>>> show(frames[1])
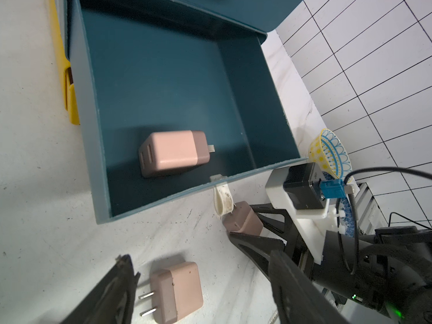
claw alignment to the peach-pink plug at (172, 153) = left by 0.016m; up by 0.027m
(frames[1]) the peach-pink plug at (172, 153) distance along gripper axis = 0.052m
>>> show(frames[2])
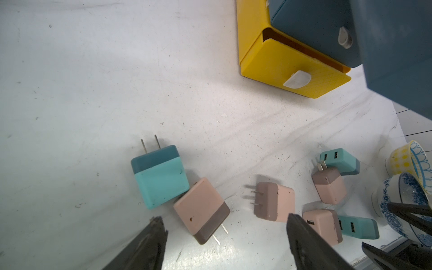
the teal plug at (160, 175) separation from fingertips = 0.070m
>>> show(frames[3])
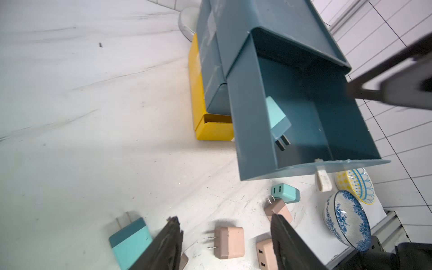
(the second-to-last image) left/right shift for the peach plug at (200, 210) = left by 0.020m
